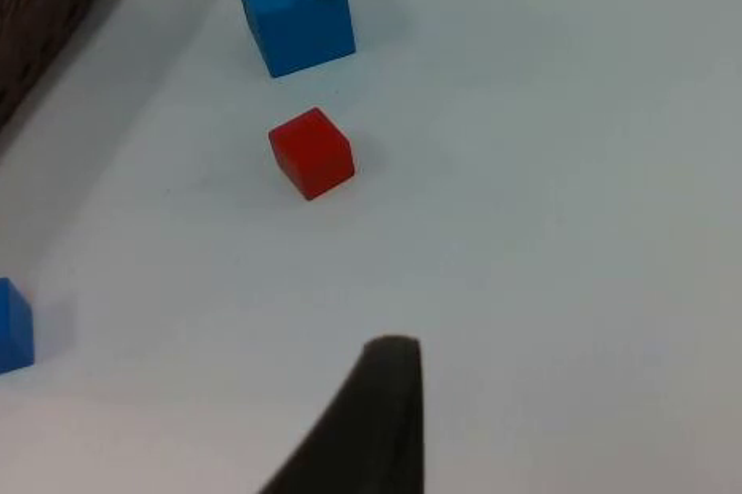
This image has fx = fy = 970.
What's the depth of the red cube near column 310, row 151 in this frame? No need to be exact. Write numbers in words. -> four hundred sixty-four millimetres
Quick check: the red cube near column 310, row 151 wider than 60 millimetres? Write 1 for yes and 0 for no. -> 0
Find the depth of the big blue cube near column 293, row 7. No need to be exact. Write numbers in words. -> four hundred ninety-eight millimetres
